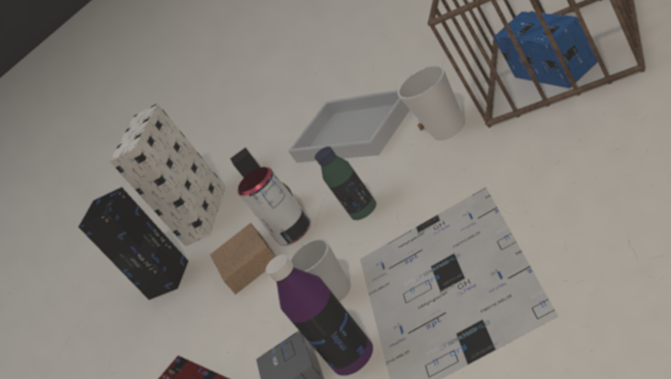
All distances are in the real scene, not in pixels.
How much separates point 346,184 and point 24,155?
174.8cm

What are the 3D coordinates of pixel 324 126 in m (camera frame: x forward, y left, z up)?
(1.603, 0.020, 0.123)

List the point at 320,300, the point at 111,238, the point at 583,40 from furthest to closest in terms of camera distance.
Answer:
the point at 111,238
the point at 583,40
the point at 320,300

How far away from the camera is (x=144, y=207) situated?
1796 mm

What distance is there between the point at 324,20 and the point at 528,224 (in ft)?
3.782

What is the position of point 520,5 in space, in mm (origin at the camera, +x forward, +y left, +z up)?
(1542, -346, 345)

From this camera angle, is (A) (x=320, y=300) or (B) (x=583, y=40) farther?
(B) (x=583, y=40)

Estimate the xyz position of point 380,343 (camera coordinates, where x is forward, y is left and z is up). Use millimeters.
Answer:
(1042, -58, -195)

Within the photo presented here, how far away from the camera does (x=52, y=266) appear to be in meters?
1.830

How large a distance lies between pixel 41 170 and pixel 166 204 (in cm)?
110.2

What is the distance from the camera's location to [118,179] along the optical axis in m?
2.022

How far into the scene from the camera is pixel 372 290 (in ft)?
3.718

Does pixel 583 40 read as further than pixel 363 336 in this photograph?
Yes

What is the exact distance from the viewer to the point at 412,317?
1046 millimetres

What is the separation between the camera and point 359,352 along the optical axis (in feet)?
3.346

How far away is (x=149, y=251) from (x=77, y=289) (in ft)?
1.123

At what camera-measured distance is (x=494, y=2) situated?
1.147 meters

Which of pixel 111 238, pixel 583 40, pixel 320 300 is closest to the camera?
pixel 320 300

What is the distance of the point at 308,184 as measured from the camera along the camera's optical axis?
146.6cm

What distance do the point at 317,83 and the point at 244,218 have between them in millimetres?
423

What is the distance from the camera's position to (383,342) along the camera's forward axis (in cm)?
104.0

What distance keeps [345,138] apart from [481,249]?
0.507 metres
